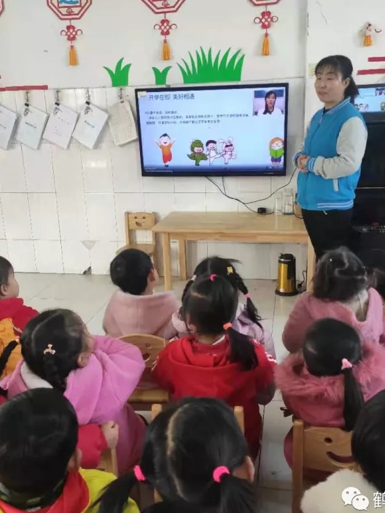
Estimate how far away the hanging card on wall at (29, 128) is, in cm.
414.5
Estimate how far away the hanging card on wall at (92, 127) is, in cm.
403.1
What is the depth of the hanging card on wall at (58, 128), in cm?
409.4
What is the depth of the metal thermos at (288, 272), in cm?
381.4
